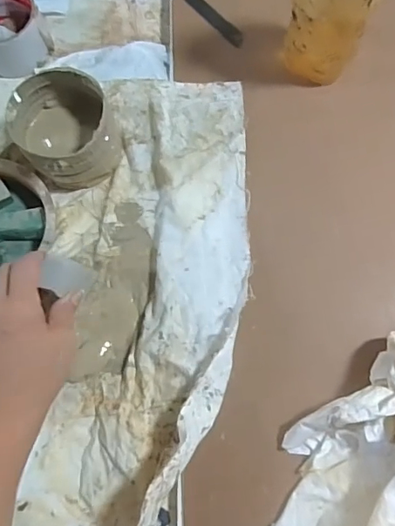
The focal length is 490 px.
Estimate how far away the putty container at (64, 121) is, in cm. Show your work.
Edges: (63, 67), (63, 190)
Physical size ≈ 11.5 cm
Size in pixels = 190 - 67 = 123 px
Depth = focal length · physical size / size in pixels = 490 · 11.5 / 123 = 45.8 cm
